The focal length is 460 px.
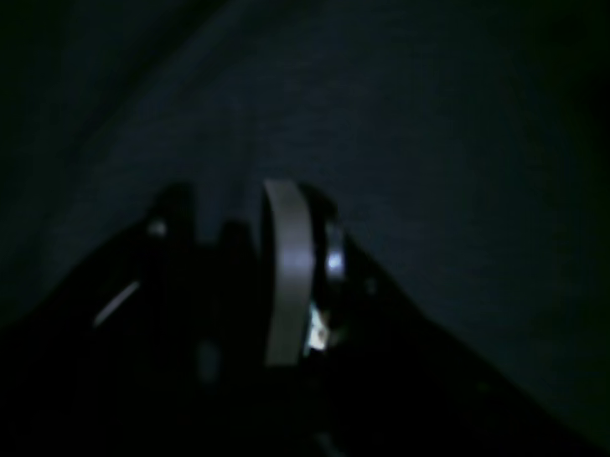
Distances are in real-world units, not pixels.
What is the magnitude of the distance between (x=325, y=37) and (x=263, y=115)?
0.143 ft

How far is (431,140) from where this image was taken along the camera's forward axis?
194mm

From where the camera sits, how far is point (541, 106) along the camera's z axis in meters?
0.19

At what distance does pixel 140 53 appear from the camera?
8.17 inches

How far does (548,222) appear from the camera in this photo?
18.7 cm

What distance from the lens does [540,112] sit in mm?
194

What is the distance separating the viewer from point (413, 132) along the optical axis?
7.66 inches

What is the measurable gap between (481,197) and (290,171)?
75mm

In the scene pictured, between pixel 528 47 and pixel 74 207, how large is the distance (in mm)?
201

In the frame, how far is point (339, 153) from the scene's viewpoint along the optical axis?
7.64 inches

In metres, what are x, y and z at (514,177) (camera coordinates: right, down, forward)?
(0.079, -0.019, 0.190)

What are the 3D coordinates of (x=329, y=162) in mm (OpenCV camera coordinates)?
(9, -27, 193)

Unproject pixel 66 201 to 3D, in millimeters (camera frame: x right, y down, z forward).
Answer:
(-108, -13, 194)

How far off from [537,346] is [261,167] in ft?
0.41

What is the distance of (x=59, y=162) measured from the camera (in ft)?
0.65

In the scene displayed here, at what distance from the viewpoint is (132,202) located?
0.628 ft

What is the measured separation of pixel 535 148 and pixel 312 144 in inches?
3.35

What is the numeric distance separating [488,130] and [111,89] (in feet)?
0.54
